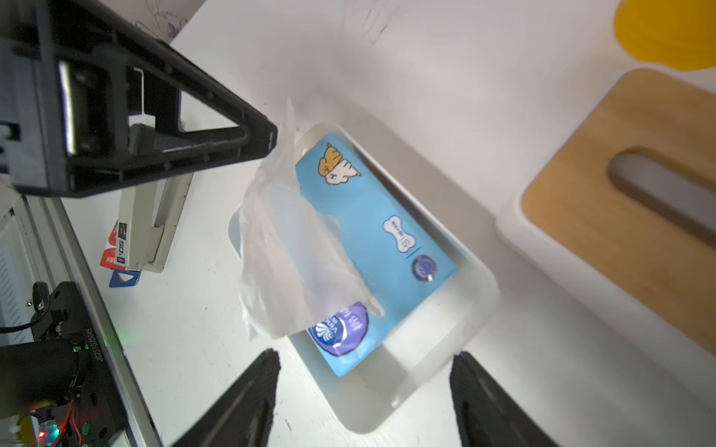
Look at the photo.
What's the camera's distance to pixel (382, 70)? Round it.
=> Roughly 0.27 metres.
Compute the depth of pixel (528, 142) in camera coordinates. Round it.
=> Roughly 0.21 metres.
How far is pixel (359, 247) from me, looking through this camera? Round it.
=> Roughly 0.16 metres.
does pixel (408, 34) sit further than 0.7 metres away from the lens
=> No.
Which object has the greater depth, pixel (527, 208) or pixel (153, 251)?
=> Pixel (153, 251).
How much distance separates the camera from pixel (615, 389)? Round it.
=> Roughly 0.16 metres.
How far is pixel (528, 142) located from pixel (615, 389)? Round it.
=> Roughly 0.18 metres.
